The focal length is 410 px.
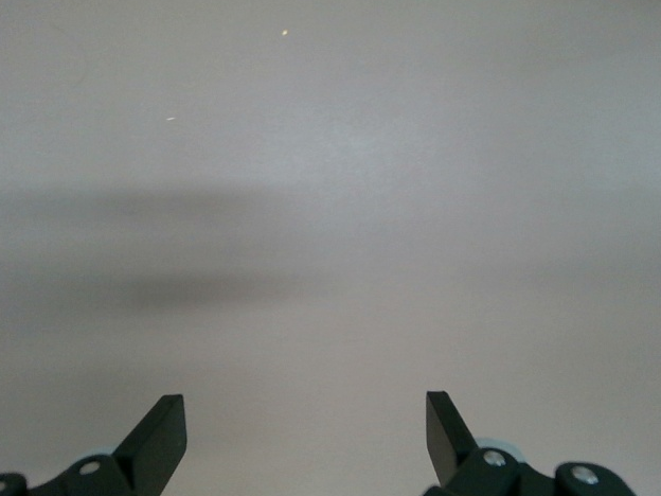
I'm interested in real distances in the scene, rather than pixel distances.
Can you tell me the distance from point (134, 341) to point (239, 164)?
0.754 feet

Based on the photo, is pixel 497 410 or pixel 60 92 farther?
pixel 497 410

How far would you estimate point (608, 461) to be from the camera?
588mm

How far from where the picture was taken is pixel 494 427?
54.7 cm

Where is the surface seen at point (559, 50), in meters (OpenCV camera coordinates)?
(0.268, -0.231, 0.474)

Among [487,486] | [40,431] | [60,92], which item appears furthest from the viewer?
[40,431]

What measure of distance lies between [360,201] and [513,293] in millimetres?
232

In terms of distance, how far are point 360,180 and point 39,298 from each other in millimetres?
368

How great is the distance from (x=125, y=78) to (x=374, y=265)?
32.9 cm

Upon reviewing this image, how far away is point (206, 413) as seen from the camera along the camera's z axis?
19.00 inches

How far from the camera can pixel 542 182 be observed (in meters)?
0.499

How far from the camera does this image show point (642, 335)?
55.9 centimetres

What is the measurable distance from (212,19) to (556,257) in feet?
1.597

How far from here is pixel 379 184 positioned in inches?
18.45

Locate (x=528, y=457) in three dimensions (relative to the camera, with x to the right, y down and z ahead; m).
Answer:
(0.277, 0.293, 0.565)

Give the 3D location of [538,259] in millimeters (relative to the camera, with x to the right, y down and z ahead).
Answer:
(264, 14, 515)

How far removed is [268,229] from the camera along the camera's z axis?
0.458m

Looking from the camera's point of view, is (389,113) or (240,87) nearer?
(240,87)

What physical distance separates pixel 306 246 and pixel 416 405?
25.3 cm

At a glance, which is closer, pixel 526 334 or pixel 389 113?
pixel 389 113

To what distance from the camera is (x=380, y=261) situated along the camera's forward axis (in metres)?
0.484

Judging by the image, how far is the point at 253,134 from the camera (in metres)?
0.439

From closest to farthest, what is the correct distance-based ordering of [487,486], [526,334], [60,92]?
[487,486], [60,92], [526,334]
